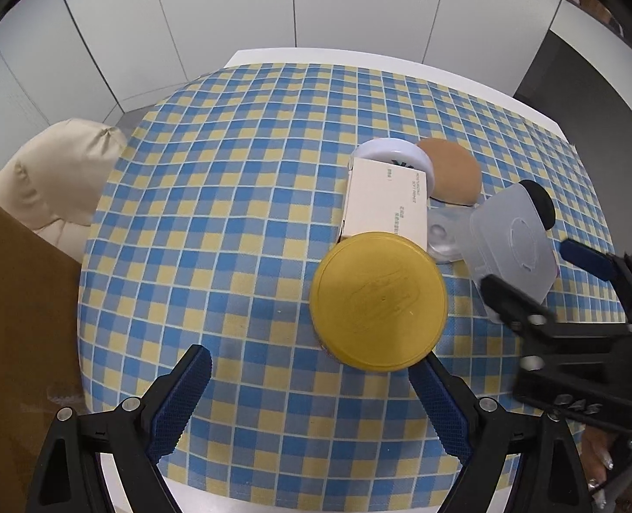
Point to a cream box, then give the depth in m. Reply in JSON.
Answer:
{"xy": [387, 204], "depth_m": 0.127}

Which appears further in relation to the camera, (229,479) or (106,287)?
(106,287)

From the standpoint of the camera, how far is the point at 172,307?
157 mm

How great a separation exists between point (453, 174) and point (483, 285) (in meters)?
0.100

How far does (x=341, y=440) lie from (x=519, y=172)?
0.969ft

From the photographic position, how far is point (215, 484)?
0.370 ft

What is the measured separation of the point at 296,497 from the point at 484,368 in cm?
15.0

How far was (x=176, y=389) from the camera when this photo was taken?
7.3 centimetres

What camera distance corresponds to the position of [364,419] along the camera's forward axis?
0.441ft

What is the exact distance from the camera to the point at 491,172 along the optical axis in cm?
20.9

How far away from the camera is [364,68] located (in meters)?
0.267

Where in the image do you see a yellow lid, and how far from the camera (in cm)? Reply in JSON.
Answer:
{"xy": [378, 300], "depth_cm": 9.7}

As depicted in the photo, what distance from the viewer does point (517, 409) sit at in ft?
0.428

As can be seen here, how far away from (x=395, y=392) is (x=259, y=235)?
5.27 inches

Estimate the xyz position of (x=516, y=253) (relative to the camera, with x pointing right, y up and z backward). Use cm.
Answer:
(12.7, 0.5, -13.5)

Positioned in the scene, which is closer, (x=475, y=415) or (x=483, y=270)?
(x=475, y=415)

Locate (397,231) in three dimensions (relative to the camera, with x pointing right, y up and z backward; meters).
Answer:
(0.038, 0.012, -0.121)

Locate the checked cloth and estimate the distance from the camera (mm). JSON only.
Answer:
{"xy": [206, 226], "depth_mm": 179}

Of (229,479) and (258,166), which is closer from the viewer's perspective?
(229,479)

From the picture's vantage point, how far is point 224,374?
142mm
